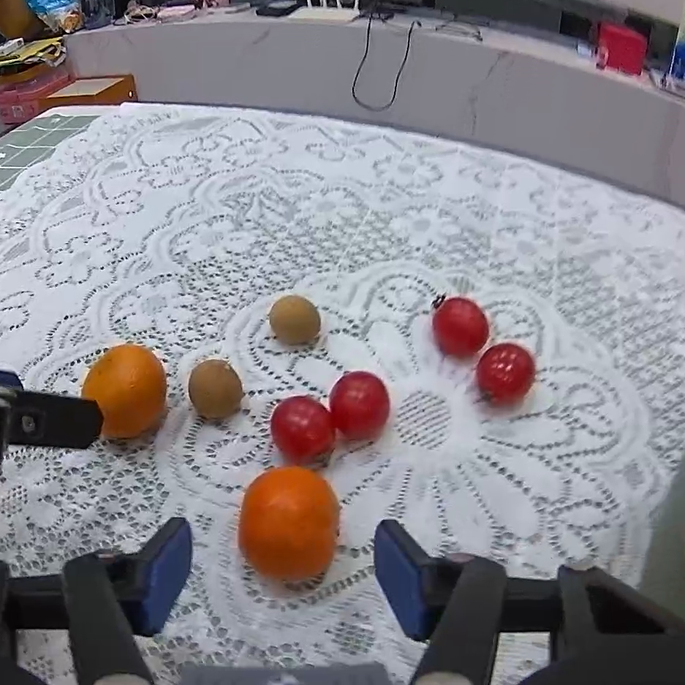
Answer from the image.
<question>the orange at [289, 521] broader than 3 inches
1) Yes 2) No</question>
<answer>2</answer>
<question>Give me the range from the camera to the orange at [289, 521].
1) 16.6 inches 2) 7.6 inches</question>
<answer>2</answer>
